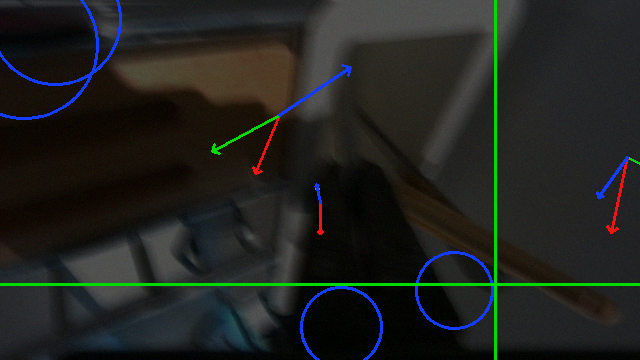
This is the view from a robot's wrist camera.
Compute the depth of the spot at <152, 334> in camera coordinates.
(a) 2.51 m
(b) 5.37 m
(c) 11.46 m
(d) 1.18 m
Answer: d
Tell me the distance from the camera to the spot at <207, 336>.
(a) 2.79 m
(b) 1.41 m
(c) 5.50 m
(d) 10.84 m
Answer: b
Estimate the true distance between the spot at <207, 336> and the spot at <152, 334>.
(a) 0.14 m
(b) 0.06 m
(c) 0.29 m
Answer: c
